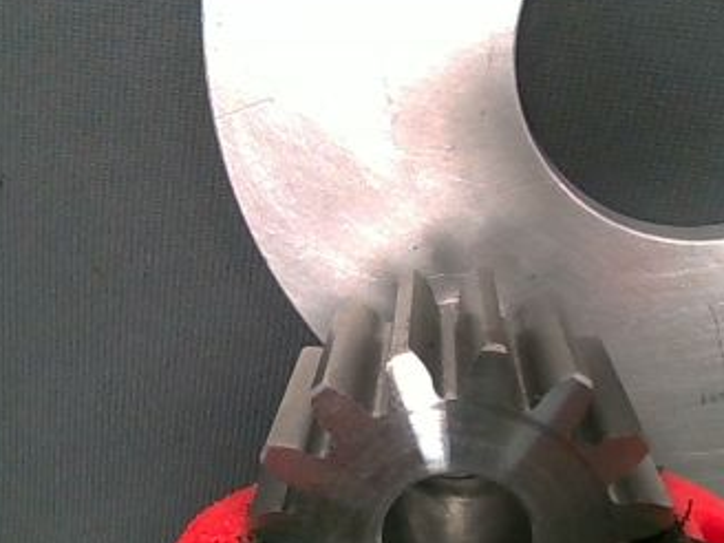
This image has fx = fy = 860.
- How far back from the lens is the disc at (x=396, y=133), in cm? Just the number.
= 11.7
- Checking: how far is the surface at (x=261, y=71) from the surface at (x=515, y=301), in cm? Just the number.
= 4.8
